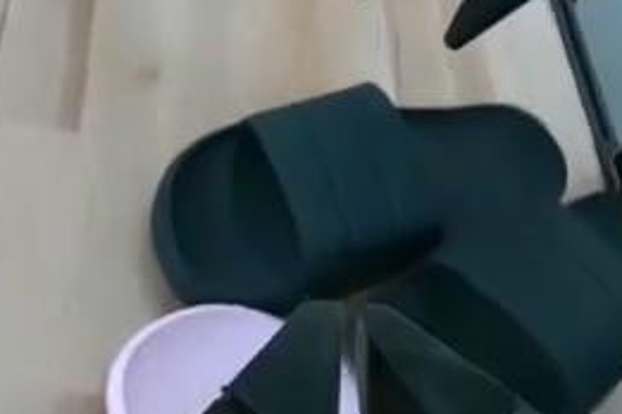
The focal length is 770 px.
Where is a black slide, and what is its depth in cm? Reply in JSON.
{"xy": [311, 196], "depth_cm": 33.4}
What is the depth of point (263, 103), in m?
0.424
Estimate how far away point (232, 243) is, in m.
0.340
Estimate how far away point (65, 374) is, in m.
0.316
